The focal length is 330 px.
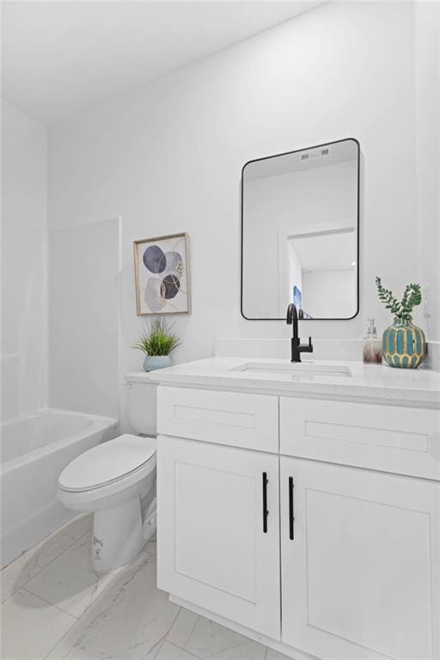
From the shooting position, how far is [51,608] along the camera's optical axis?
1.26 m

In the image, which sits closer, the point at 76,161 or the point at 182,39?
the point at 182,39

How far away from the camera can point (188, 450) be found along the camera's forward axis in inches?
45.3

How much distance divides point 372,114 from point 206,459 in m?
1.60

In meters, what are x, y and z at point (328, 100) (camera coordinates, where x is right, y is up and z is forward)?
(0.51, 1.08, 1.56)

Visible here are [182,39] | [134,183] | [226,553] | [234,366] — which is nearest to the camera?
[226,553]

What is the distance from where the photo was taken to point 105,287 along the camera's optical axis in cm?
224

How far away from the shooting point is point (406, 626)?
85 cm

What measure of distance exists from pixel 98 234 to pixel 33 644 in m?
2.07

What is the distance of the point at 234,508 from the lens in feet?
3.52

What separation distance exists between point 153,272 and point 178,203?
1.43 feet

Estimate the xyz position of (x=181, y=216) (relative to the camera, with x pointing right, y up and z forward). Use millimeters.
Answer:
(-223, 658, 1943)

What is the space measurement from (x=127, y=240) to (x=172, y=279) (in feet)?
1.53

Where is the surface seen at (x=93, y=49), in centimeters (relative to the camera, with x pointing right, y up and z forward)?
(-70, 154, 183)

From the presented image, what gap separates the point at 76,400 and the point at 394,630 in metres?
2.11

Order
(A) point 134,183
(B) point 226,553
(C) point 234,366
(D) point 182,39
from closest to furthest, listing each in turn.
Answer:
(B) point 226,553 → (C) point 234,366 → (D) point 182,39 → (A) point 134,183

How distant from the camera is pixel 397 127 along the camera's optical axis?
143 cm

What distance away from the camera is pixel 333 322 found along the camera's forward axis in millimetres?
1571

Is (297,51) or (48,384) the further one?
(48,384)

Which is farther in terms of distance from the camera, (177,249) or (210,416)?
(177,249)

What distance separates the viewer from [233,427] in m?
1.08

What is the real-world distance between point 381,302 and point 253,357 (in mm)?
648

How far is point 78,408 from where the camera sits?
92.5 inches
